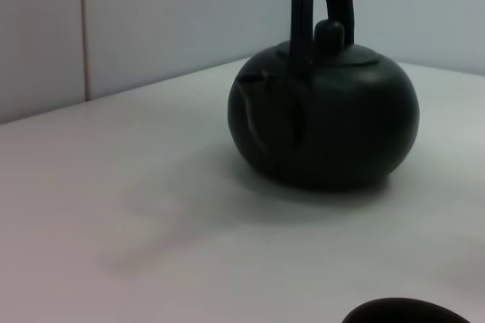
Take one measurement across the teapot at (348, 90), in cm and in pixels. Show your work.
Real span ≈ 11.4 cm
Endpoints: (269, 48), (417, 127)
Apparent span = √((417 - 269)² + (127 - 48)²) = 168 px
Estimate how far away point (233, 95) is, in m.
0.377
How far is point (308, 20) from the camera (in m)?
0.336
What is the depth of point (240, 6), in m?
0.712
